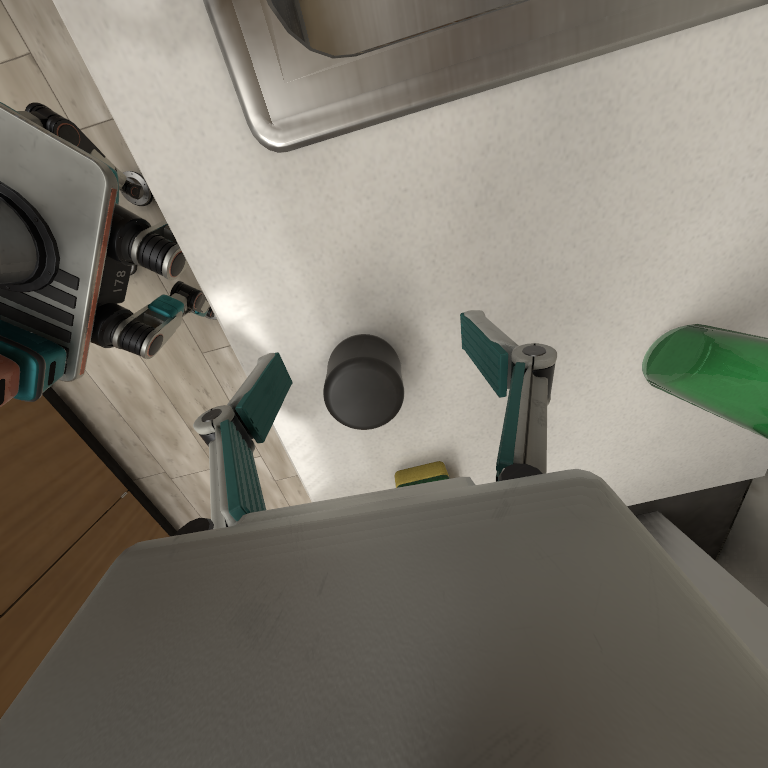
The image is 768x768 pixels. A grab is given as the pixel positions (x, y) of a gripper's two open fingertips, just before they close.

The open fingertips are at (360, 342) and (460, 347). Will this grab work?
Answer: No

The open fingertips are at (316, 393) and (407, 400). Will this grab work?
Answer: Yes

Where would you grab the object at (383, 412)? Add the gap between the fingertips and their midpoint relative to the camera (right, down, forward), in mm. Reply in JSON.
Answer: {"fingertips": [[315, 379], [412, 381]], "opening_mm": 89, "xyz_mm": [-18, -3, 254]}

